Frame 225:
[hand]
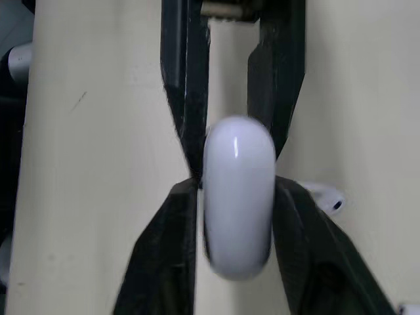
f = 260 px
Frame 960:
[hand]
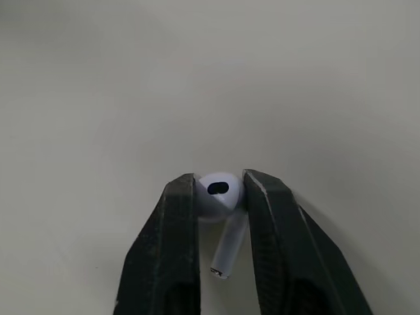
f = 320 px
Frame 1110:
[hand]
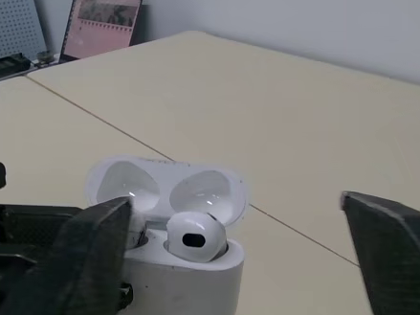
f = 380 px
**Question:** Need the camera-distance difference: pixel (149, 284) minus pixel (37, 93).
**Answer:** -501 millimetres

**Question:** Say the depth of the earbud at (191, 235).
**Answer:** 98 millimetres

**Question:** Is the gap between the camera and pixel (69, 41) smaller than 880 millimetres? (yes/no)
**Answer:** no

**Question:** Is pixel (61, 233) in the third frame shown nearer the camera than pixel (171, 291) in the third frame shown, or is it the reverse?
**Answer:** pixel (61, 233) in the third frame shown

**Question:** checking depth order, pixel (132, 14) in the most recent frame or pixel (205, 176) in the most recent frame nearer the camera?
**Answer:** pixel (205, 176) in the most recent frame

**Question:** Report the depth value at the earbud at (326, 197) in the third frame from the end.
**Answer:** 150 millimetres

